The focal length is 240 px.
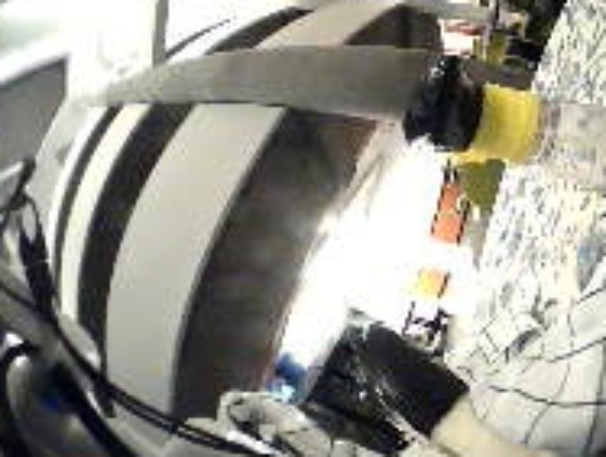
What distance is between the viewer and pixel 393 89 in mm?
1574

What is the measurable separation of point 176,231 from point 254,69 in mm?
1640

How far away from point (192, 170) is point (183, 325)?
136.9 centimetres

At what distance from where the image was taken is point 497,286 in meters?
0.454

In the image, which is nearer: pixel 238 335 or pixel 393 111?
pixel 393 111

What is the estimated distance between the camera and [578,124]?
49 mm

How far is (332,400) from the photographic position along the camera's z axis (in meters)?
3.260

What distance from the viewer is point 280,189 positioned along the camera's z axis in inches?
96.32

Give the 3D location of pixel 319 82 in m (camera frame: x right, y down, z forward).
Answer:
(0.085, -1.208, 1.861)

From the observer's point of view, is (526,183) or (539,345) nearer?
(539,345)

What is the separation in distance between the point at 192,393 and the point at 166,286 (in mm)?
1122

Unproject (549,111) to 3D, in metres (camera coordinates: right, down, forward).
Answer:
(0.093, -0.045, 0.057)

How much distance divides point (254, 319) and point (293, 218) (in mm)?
1213

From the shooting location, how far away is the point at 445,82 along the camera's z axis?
68mm

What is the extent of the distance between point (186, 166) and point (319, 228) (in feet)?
5.863

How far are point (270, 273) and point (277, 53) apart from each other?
2.223 meters

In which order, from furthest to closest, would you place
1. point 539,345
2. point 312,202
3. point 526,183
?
point 312,202
point 526,183
point 539,345

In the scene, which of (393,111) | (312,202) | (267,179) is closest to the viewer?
(393,111)

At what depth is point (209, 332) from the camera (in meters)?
2.212

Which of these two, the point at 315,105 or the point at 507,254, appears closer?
the point at 507,254

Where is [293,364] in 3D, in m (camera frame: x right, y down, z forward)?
(-0.257, 2.323, 4.035)

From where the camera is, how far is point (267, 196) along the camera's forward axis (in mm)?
2328

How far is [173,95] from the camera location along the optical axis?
2838mm
